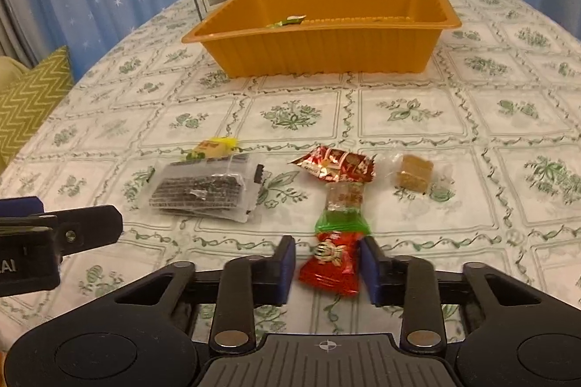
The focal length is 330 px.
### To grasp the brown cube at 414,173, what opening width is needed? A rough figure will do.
2 cm

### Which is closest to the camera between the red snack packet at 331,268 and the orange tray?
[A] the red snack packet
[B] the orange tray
[A] the red snack packet

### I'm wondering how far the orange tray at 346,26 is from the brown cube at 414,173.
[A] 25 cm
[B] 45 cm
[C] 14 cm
[C] 14 cm

